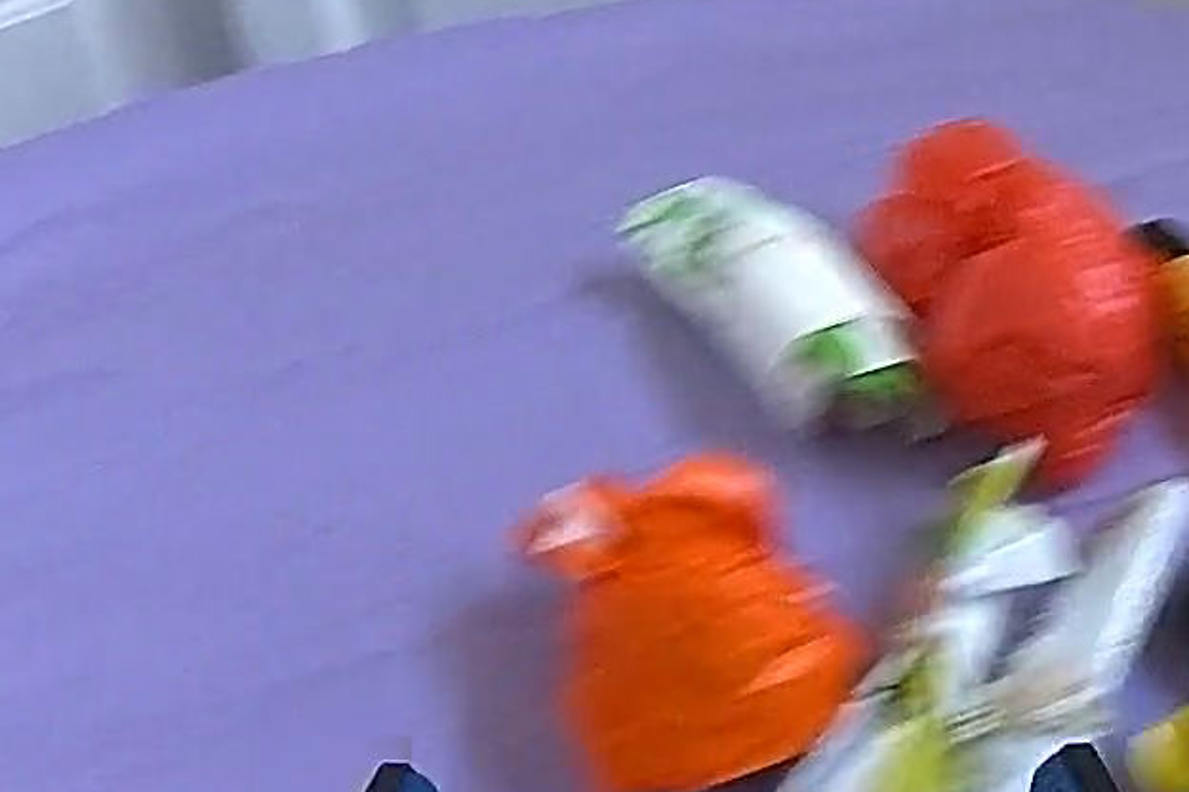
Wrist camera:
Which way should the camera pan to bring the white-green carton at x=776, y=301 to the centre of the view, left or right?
right
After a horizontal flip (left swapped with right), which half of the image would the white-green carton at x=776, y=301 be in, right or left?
left
